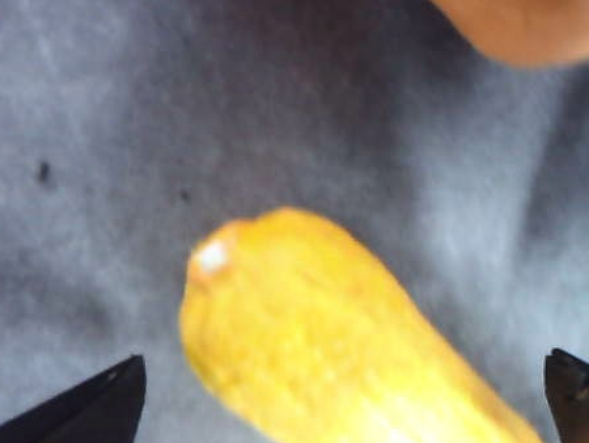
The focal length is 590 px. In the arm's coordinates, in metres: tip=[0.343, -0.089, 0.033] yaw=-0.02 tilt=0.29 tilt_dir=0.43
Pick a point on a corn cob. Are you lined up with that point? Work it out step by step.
Corn cob: pixel (364, 421)
Spot straight below the gripper: (347, 371)
Gap right in the picture ≈ -0.002 m
Gap up in the picture ≈ -0.003 m
Picture right, in the arm's axes = (cos(yaw), sin(yaw)) = (cos(-0.02), sin(-0.02)) = (1.000, -0.020)
Picture up, in the arm's axes = (-sin(yaw), cos(yaw)) = (0.020, 1.000)
Move = gap right * picture right + gap up * picture up = -0.002 * (1.000, -0.020) + (-0.003) * (0.020, 1.000) = (-0.002, -0.003) m
Goal = tip + move = (0.343, -0.089) + (-0.002, -0.003) = (0.341, -0.092) m
Length of the move = sqrt((-0.002)^2 + (-0.003)^2) = 0.004 m
Lined up (within 0.02 m)? 0.004 < 0.02, so yes
